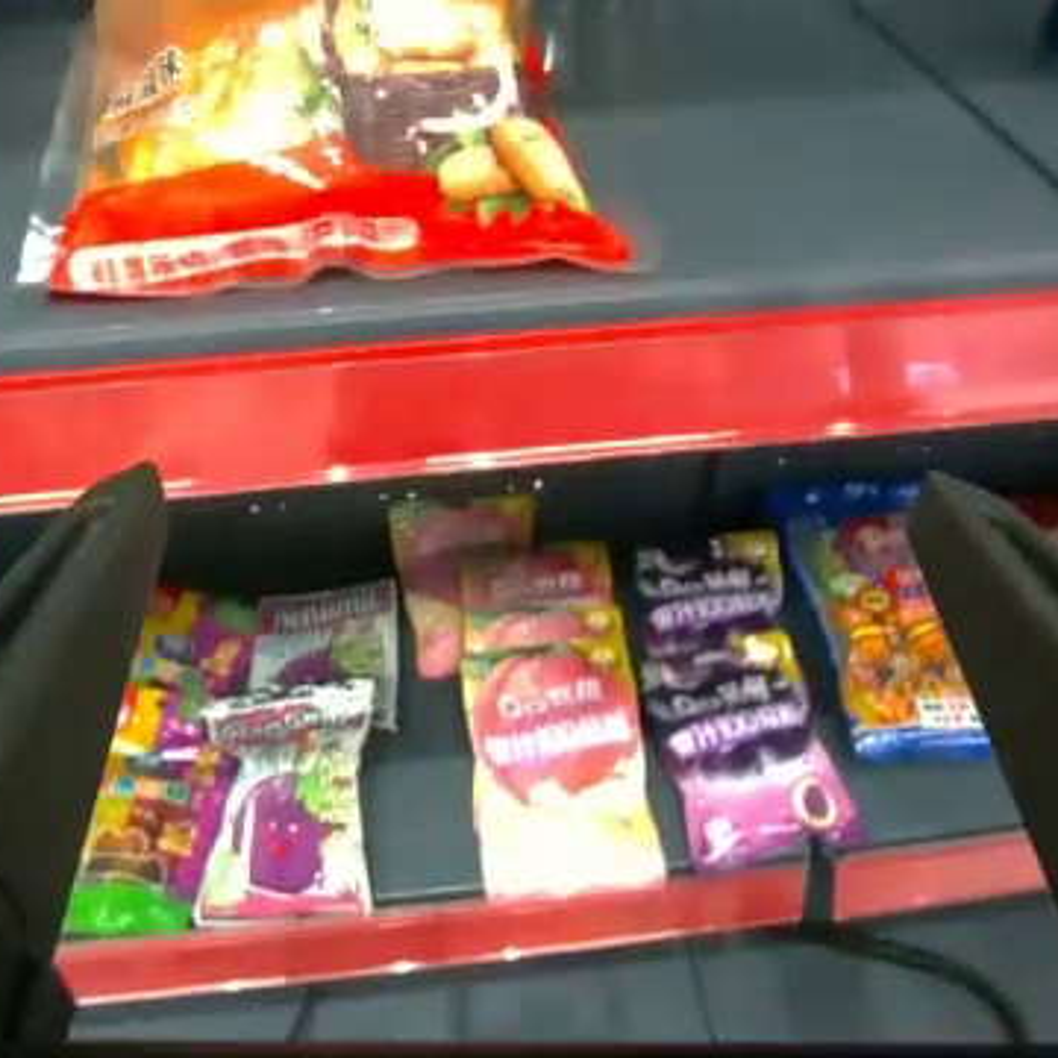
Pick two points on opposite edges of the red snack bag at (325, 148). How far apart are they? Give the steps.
Physical span ≈ 14.8 cm
Endpoints: (86, 148), (565, 148)
Apparent span = 565 - 86 = 479 px
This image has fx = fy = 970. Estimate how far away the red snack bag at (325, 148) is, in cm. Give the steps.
Distance = focal length * physical span / apparent span = 970 * 14.8 / 479 = 30.0 cm
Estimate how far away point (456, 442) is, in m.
0.29
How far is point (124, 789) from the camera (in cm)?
62.3
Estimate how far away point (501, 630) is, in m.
0.68
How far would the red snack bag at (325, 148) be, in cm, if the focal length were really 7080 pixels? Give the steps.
Distance = focal length * physical span / apparent span = 7080 * 14.8 / 479 = 218.8 cm
